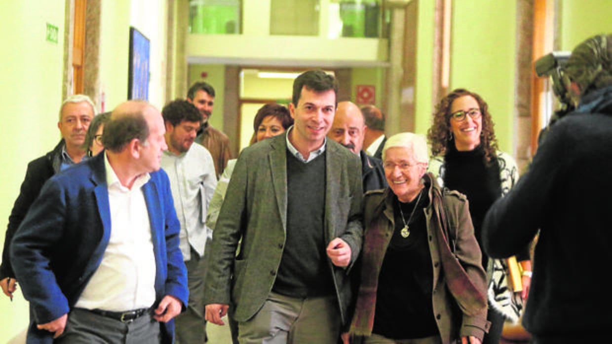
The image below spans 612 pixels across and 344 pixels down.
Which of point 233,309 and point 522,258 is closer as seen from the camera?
point 233,309

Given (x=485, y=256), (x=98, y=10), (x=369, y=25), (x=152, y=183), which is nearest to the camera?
(x=152, y=183)

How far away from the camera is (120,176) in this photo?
10.0 feet

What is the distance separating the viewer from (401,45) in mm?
15914

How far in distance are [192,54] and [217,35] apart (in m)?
0.65

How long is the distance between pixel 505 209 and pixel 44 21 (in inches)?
193

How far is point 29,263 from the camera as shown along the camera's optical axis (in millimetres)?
2816

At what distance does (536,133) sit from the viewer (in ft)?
30.7

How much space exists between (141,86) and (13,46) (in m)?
5.02

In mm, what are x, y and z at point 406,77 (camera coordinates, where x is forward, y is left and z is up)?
(15203, -1887, 1767)

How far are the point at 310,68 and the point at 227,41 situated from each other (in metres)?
2.64

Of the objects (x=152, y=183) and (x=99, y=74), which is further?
(x=99, y=74)

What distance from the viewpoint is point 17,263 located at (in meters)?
2.83

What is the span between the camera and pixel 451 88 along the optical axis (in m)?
12.0

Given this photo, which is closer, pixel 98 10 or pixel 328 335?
pixel 328 335

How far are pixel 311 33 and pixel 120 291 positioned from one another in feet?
46.5

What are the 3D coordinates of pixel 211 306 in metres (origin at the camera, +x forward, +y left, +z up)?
(3.45, 0.40, -0.57)

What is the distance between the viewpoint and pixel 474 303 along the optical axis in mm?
3473

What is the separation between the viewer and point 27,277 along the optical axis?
9.20 ft

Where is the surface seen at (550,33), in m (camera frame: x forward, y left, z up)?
(9.11, -2.74, 1.56)

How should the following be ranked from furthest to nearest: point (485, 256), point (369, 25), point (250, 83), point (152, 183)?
point (250, 83) > point (369, 25) > point (485, 256) > point (152, 183)

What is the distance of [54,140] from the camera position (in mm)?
6738

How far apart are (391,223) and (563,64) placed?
1.24m
